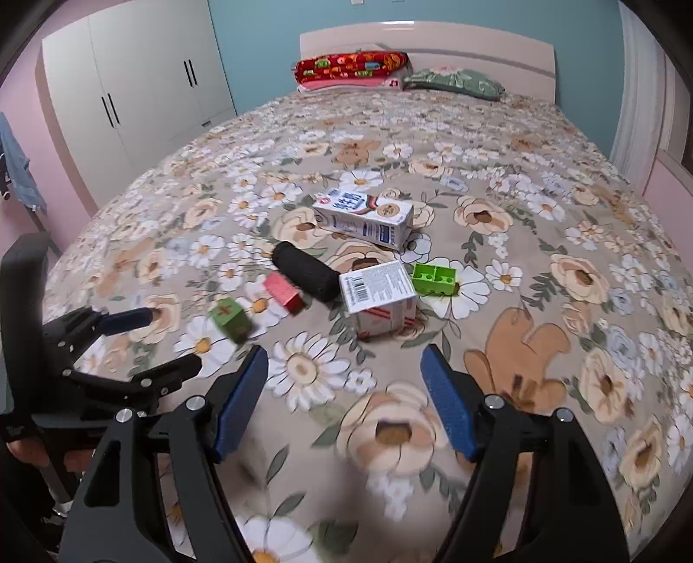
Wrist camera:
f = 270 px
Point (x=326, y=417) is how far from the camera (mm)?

183 mm

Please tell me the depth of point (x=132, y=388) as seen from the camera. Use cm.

10.4 cm

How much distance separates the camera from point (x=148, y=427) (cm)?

5.5 cm

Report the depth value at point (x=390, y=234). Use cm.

29.0 cm

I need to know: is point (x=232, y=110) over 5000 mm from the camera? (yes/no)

no

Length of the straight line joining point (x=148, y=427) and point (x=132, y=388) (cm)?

7.8 cm

